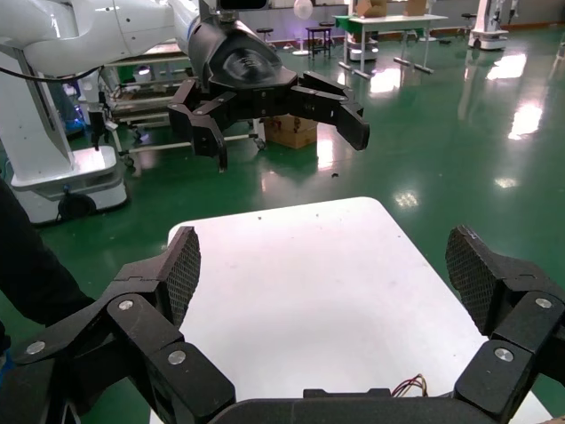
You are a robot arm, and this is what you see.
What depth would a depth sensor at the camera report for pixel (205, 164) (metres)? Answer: 2.48 meters
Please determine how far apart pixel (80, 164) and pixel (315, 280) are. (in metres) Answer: 1.69 meters
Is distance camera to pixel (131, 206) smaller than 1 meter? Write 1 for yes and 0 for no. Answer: 0
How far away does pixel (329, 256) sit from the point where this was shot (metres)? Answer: 0.82 meters
